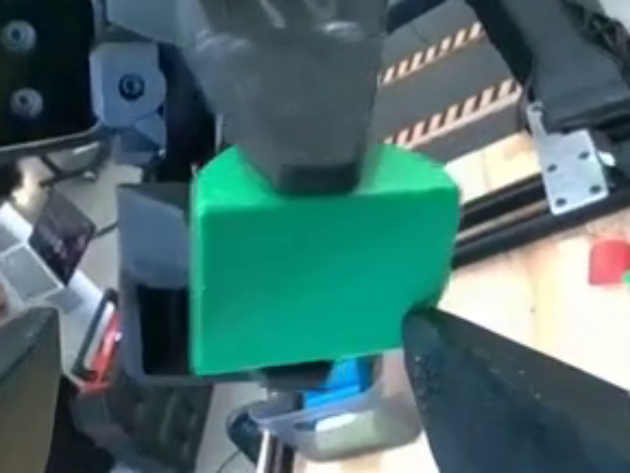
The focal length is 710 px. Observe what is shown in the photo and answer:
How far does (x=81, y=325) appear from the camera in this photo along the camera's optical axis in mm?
2559

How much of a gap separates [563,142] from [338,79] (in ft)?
2.30

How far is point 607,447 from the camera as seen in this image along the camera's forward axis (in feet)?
0.24

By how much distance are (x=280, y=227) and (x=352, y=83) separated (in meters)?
0.03

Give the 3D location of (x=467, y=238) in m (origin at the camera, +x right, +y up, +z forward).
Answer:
(0.149, -0.001, 0.760)

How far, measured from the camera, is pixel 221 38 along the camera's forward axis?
11.3 centimetres

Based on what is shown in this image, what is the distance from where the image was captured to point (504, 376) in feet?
0.29

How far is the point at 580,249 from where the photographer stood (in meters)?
0.69

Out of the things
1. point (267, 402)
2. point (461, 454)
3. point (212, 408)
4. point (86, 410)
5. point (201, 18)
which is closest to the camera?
point (461, 454)

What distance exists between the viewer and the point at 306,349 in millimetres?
105

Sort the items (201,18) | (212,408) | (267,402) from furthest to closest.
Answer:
(212,408) > (267,402) > (201,18)

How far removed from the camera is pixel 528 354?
3.72 inches

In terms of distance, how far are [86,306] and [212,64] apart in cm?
257.4

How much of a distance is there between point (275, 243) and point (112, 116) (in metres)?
0.10

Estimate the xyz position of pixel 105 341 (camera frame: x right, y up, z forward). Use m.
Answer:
(-0.626, -0.315, 2.054)

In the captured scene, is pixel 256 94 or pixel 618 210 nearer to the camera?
pixel 256 94

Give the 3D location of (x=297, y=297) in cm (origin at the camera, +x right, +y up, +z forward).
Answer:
(-0.3, -0.8, 10.0)

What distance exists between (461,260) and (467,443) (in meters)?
0.67

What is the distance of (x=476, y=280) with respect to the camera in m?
0.73

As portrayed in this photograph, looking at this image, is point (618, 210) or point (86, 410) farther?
point (86, 410)

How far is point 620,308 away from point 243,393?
1.72 metres

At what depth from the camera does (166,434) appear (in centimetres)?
202.7

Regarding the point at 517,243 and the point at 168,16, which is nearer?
the point at 168,16
